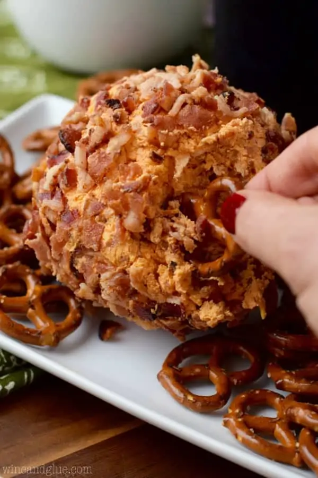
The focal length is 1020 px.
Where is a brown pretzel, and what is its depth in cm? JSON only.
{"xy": [215, 224], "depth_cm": 38.0}
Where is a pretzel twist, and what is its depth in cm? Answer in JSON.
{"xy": [207, 371], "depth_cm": 40.8}
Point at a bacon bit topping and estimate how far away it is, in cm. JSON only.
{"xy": [134, 213], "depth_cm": 39.1}
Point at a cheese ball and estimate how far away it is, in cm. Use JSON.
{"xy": [157, 197], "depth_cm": 39.4}
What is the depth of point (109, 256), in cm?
39.8
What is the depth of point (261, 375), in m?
0.41
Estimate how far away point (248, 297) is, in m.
0.40
